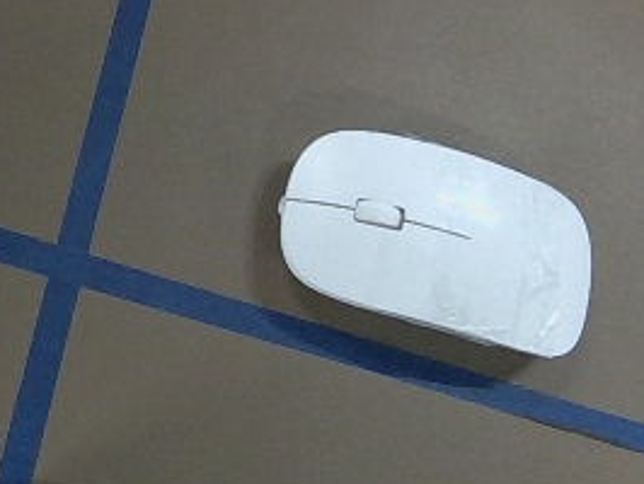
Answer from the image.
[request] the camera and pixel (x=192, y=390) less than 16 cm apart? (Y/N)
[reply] N
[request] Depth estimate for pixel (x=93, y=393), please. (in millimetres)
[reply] 318 mm
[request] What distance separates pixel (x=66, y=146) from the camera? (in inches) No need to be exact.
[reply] 13 in
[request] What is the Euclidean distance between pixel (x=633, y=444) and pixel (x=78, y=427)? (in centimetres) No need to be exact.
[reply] 19 cm
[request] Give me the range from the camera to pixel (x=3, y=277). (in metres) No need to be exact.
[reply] 0.31 m
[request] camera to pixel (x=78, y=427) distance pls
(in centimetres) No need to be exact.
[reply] 31 cm
